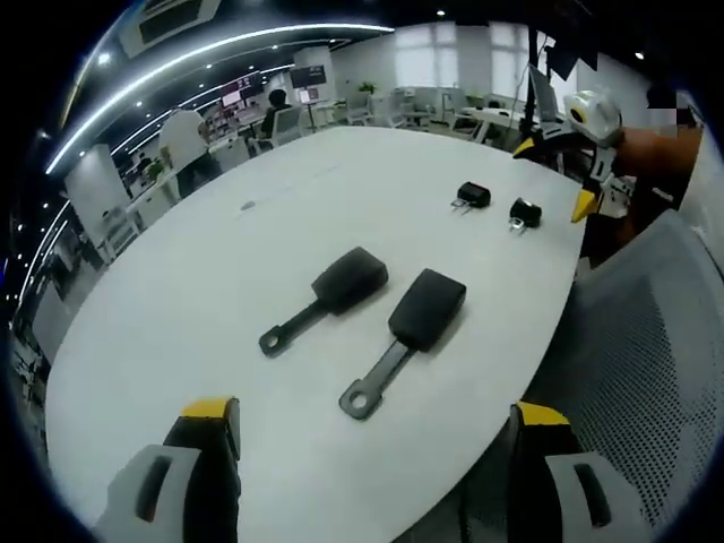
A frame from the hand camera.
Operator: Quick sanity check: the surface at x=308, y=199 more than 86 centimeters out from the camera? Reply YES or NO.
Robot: NO
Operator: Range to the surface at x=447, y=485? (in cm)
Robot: 13.6 centimeters
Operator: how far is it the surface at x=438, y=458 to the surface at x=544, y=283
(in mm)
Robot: 247 millimeters
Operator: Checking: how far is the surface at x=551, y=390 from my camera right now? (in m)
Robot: 0.175 meters
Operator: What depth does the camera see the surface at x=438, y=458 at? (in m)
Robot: 0.153 meters
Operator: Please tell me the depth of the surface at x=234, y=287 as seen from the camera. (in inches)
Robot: 11.5 inches
